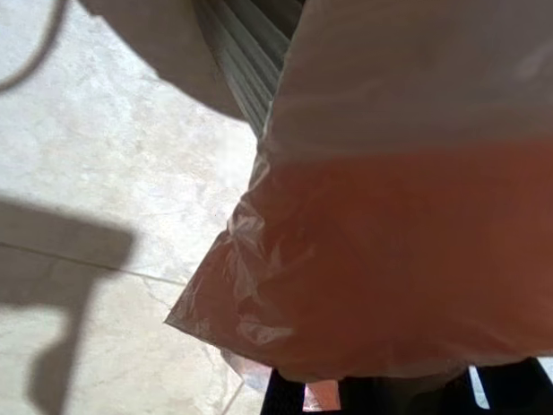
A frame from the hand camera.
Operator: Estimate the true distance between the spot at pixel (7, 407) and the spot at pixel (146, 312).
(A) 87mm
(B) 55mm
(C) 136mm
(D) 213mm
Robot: (C)
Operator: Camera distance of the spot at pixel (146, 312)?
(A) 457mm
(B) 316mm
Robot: (A)
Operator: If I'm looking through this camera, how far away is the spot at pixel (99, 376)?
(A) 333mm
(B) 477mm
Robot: (B)
